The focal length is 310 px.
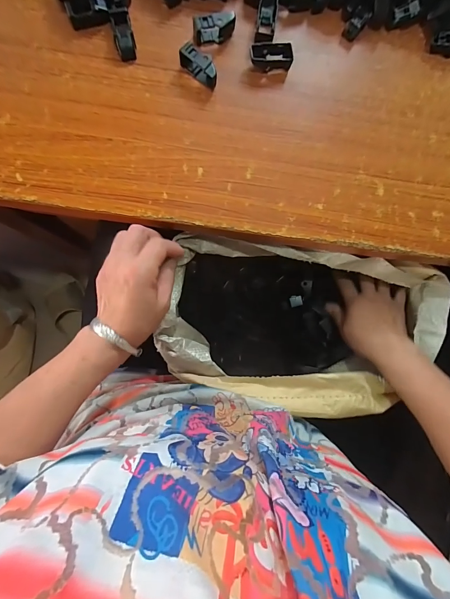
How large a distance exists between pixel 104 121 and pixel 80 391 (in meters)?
0.299

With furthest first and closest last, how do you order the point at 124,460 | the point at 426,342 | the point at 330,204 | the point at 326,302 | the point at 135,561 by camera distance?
the point at 326,302 > the point at 426,342 > the point at 330,204 > the point at 124,460 > the point at 135,561

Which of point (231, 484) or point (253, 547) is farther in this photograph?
point (231, 484)

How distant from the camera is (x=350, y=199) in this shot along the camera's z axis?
1.214 feet

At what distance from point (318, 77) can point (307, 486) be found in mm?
440

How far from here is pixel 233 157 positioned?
36.5 cm

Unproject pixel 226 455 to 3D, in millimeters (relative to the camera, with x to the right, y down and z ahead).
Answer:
(1, 117, 236)

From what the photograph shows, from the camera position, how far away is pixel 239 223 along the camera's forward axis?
36.1 centimetres

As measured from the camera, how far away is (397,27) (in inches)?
15.14

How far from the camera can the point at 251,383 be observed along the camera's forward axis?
382 millimetres

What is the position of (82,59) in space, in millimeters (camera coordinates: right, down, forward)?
(-164, -276, 359)

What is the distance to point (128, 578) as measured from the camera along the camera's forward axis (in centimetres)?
16.3

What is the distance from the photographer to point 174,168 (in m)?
0.359

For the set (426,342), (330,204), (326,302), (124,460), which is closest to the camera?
(124,460)

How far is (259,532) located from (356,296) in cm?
35.3

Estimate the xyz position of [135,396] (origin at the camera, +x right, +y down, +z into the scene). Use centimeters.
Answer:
(-11.0, 11.8, 38.5)

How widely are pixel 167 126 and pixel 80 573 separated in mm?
393

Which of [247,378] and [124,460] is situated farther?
[247,378]

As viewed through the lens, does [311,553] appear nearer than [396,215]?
Yes

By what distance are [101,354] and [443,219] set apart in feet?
1.378

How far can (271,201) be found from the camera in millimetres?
365

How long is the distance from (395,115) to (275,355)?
0.362 m

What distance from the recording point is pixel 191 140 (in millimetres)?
362
